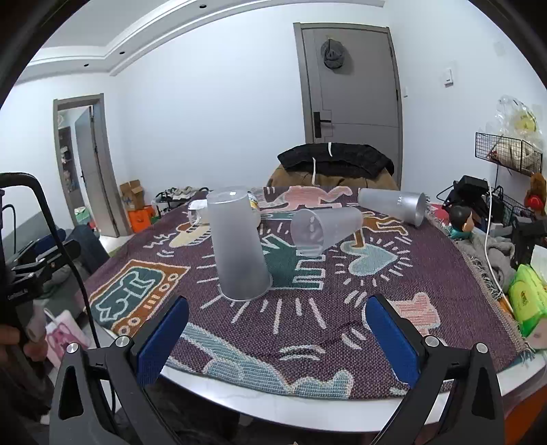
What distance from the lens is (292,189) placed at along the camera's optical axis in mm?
671

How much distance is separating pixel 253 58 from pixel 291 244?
6.356ft

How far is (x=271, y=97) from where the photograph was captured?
159.4 centimetres

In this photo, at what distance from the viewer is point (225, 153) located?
1.929 metres

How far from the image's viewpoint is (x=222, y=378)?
18.5 cm

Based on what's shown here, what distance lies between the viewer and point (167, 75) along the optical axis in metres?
1.573

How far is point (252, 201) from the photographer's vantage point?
0.527 m

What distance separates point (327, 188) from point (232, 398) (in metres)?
0.618

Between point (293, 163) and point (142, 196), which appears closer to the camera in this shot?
point (293, 163)

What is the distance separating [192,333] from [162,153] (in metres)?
2.415

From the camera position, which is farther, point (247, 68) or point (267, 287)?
point (247, 68)

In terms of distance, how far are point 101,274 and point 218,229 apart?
13.80 inches

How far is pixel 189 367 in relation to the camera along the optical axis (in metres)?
0.195

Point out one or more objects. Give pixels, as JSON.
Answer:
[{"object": "green wipes pack", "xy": [527, 301]}]

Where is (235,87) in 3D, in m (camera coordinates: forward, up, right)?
(1.593, 1.379, -0.388)

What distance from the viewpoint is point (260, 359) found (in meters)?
0.207

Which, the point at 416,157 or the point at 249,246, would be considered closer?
the point at 249,246

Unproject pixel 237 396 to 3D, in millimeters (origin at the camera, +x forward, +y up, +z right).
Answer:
(170, -168, -41)
